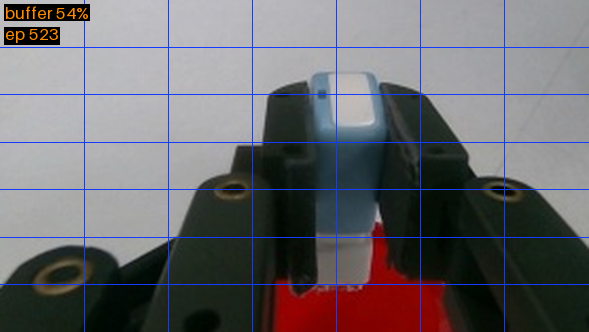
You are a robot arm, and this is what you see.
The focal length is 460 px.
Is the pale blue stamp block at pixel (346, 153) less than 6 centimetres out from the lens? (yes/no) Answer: No.
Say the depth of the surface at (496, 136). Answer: 23.5 centimetres.
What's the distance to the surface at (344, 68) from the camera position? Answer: 25.8 centimetres.
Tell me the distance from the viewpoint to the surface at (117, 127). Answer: 21.6 centimetres.
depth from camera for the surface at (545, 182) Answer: 21.8 centimetres.
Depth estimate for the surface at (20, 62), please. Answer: 23.6 centimetres.
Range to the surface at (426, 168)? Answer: 8.0 centimetres.
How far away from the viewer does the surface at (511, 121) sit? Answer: 24.3 centimetres.
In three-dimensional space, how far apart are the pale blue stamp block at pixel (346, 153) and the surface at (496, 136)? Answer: 16.8 centimetres.
